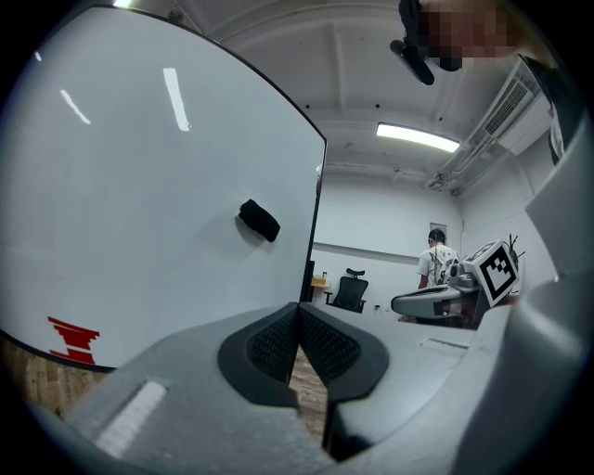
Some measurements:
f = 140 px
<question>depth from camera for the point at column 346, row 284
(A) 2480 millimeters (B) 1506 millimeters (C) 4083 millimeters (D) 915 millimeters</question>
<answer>A</answer>
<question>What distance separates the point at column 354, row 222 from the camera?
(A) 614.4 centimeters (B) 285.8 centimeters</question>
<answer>B</answer>
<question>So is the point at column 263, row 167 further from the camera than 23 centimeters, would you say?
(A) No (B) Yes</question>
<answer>B</answer>
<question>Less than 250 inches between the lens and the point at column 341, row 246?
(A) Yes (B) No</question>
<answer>A</answer>
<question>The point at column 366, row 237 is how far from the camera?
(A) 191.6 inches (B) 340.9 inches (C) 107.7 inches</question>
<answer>C</answer>
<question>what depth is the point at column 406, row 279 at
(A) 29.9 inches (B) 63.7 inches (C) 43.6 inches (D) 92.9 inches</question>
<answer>D</answer>
